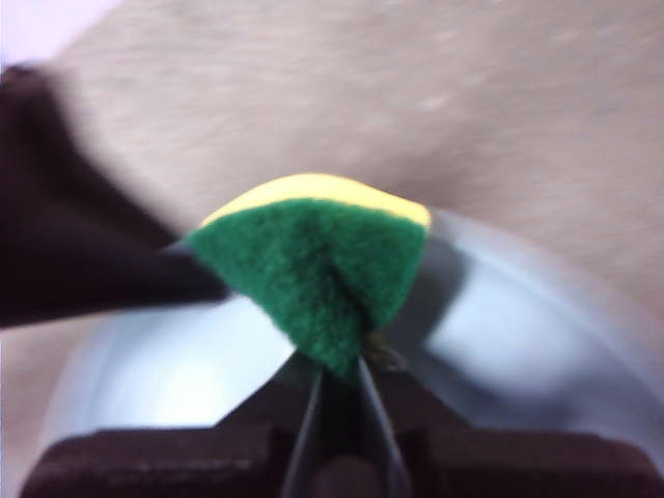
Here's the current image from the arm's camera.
1. Estimate how far from the lens the sponge at pixel (314,268) is. In millimeters, please.
103
2. What's the grasp width for the sponge at pixel (314,268), in millimeters?
50
